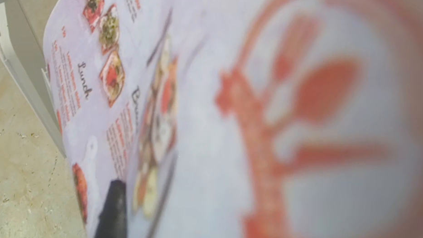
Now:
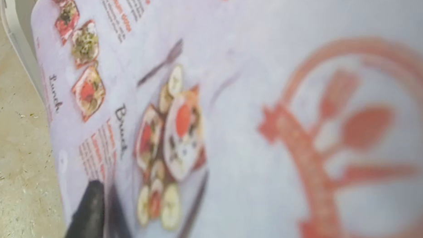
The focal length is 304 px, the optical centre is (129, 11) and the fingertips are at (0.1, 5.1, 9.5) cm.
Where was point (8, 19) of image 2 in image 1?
[2, 45]
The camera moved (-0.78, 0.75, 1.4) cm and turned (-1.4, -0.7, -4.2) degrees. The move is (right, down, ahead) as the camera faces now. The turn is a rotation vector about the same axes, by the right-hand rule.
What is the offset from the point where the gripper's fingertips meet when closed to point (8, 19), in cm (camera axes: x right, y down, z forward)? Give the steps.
In image 1: (2, 45)
Lens distortion: small, but non-square pixels can throw off triangulation
Depth ≈ 23.9 cm
Right of the camera = (x − centre x) × depth / focal length = (8 − 129) × 23.9 / 304 = -9.5 cm
Down from the camera = (y − centre y) × depth / focal length = (19 − 11) × 23.9 / 304 = 0.6 cm
Offset = (right, down, depth) − fingertips = (-9.5, 0.6, 23.9) − (0.1, 5.1, 9.5) = (-9.6, -4.5, 14.4) cm
Would closing now pinch that exact spot? no
